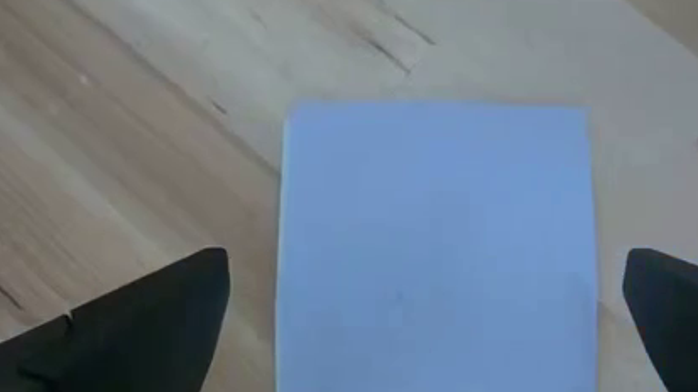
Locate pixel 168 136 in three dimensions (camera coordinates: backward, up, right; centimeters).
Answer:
(-14.9, 1.6, -4.8)

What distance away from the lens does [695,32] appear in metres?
0.145

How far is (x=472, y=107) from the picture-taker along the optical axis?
0.478 ft

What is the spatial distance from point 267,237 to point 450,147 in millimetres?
53

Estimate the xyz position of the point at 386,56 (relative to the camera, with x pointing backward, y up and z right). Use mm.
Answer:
(-148, 38, 10)

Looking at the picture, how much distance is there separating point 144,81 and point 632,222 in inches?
5.33

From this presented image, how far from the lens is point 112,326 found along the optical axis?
74mm

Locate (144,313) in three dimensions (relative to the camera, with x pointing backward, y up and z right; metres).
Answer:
(-0.079, -0.016, -0.028)

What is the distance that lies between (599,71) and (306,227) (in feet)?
0.293

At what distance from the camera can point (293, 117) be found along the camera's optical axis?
0.148 m

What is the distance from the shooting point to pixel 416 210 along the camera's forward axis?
0.140 meters

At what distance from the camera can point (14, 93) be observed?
0.497 feet

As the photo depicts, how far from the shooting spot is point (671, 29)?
14.6 centimetres

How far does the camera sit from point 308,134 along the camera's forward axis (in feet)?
0.476

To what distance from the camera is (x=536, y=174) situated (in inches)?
5.52

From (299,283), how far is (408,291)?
0.089 feet

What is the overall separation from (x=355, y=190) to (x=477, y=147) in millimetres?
33
